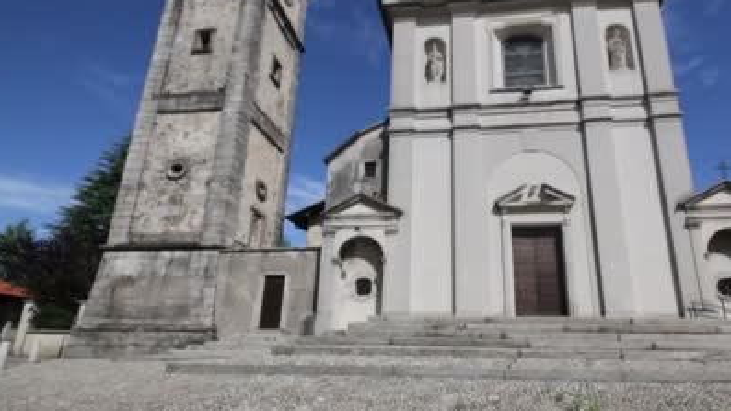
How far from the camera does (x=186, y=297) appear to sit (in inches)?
463

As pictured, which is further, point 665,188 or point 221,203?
point 221,203

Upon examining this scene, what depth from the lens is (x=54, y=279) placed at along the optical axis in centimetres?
1812

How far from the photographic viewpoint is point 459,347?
21.8ft

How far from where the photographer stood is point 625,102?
10427 mm

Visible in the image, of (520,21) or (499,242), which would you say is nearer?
(499,242)

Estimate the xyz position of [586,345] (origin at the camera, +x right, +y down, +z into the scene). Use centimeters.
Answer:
(375, 237, 607)

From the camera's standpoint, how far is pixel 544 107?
11047 millimetres

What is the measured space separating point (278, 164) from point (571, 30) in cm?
1099

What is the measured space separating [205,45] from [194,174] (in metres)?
5.02

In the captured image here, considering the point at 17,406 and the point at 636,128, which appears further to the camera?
the point at 636,128

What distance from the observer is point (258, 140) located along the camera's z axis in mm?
14631

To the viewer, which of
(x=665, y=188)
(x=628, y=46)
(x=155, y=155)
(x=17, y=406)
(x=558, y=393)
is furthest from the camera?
(x=155, y=155)

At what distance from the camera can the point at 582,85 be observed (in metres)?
10.9

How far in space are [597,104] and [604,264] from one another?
14.9 ft

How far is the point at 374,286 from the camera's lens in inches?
415

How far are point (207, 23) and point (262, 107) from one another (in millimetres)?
3542

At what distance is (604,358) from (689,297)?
14.7 ft

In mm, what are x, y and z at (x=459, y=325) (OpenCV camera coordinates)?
(2005, 2522, 7938)

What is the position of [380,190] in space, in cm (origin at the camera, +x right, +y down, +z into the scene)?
(61, -42, 1327)

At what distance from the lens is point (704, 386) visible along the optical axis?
3.98 m

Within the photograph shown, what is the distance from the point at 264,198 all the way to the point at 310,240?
10.5 ft

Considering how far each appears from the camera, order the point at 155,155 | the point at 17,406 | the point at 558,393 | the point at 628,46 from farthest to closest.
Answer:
the point at 155,155, the point at 628,46, the point at 17,406, the point at 558,393
